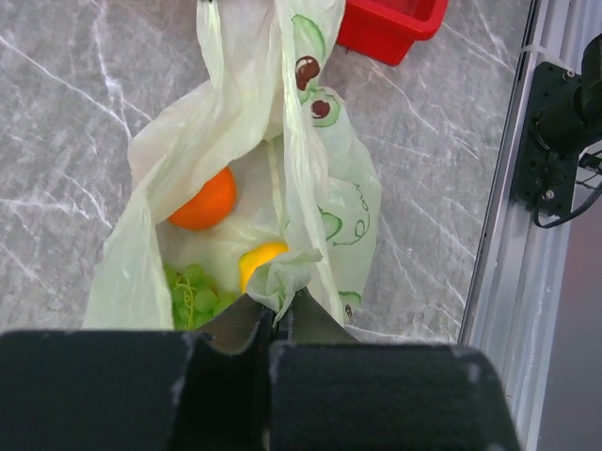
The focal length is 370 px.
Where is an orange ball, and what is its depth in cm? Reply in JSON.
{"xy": [205, 210], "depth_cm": 31.4}
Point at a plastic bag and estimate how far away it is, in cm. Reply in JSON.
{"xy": [261, 119], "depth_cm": 25.7}
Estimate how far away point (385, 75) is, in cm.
43.7
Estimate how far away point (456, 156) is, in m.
0.423
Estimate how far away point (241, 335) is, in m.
0.078
